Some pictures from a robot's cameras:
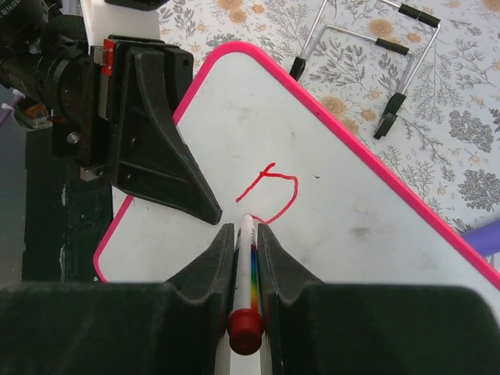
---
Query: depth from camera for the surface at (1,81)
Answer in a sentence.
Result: Looking through the camera, the surface at (1,81) is about 25 cm away.
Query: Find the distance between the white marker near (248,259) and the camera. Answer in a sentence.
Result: In camera coordinates, the white marker near (248,259) has a depth of 12 cm.
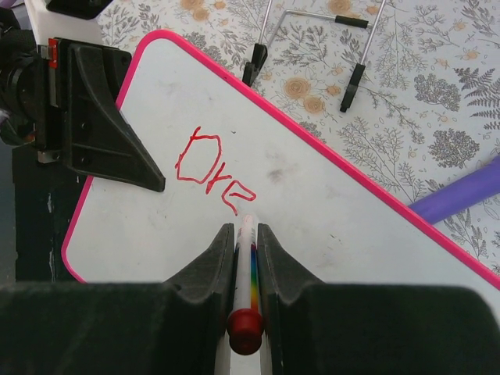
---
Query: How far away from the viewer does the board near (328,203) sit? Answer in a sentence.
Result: The camera sees the board near (328,203) at a depth of 20 cm.
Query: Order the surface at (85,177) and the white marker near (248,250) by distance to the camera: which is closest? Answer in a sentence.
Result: Looking at the surface at (85,177) and the white marker near (248,250), what sits nearer the lens is the white marker near (248,250).
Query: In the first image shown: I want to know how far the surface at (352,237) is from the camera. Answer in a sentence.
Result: The camera is separated from the surface at (352,237) by 18 cm.
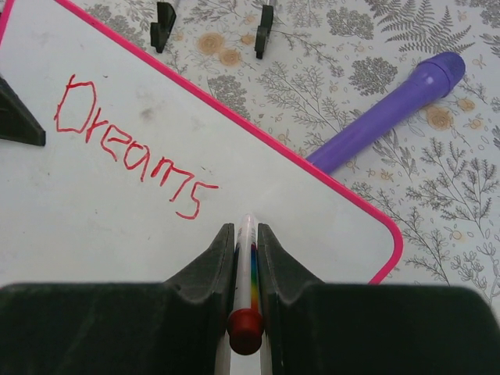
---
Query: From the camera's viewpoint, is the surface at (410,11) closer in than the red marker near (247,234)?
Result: No
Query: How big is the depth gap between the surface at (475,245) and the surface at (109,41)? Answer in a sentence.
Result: Compared with the surface at (109,41), the surface at (475,245) is farther from the lens by 10 cm.
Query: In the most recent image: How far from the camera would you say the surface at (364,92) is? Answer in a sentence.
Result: The surface at (364,92) appears at a camera distance of 39 cm.
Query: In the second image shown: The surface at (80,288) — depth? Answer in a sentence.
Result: Looking through the camera, the surface at (80,288) is about 3 cm away.
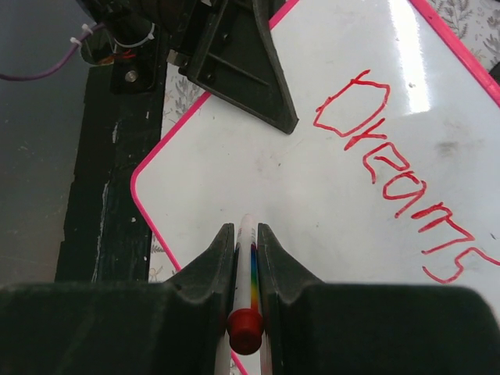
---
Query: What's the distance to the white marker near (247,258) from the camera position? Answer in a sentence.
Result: The distance from the camera to the white marker near (247,258) is 12 cm.
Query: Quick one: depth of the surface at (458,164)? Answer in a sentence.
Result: Measured from the camera, the surface at (458,164) is 18 cm away.
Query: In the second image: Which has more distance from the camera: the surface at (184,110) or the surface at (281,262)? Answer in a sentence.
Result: Between the surface at (281,262) and the surface at (184,110), the object deeper in the scene is the surface at (184,110).
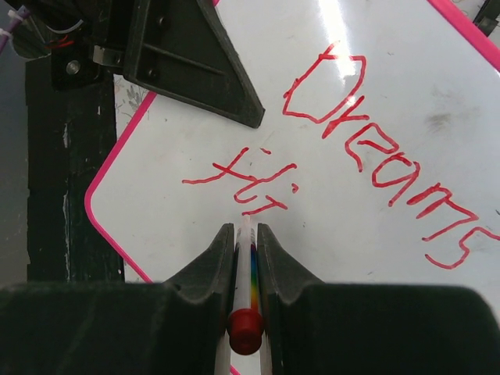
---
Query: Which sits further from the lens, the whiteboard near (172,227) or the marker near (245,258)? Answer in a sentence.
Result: Depth comparison of the marker near (245,258) and the whiteboard near (172,227): the farther is the whiteboard.
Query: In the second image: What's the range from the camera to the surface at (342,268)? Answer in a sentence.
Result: Along the camera's viewing axis, the surface at (342,268) is 21 cm out.
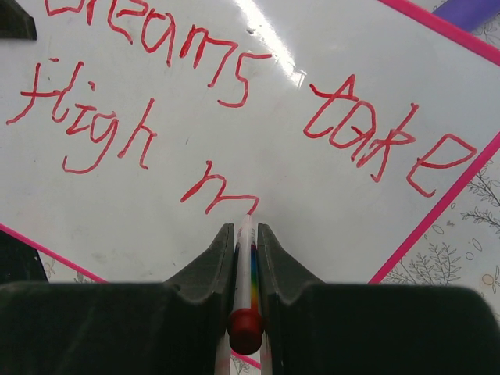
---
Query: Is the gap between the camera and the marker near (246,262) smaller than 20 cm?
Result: Yes
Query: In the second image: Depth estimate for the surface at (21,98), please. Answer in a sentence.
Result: The distance from the camera to the surface at (21,98) comes out to 25 cm.
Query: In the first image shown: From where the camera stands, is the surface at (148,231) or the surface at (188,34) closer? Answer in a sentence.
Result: Between the surface at (148,231) and the surface at (188,34), the lens is nearest to the surface at (148,231).
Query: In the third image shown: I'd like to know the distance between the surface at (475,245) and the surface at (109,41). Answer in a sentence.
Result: Taking depth into account, the surface at (475,245) and the surface at (109,41) are 39 cm apart.
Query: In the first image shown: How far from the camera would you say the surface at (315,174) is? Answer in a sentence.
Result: Measured from the camera, the surface at (315,174) is 18 cm away.
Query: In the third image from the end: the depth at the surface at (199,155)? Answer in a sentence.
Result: The distance from the camera to the surface at (199,155) comes out to 26 cm.
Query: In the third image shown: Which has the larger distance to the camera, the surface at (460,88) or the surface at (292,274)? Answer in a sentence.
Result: Of the surface at (460,88) and the surface at (292,274), the one with the larger depth is the surface at (460,88).
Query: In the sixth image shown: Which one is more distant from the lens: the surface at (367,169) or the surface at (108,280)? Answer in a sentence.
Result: Of the pair the surface at (367,169) and the surface at (108,280), the one farther out is the surface at (108,280).
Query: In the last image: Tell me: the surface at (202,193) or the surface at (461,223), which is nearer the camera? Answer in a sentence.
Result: Comparing the surface at (202,193) and the surface at (461,223), the smaller distance from the camera belongs to the surface at (202,193).
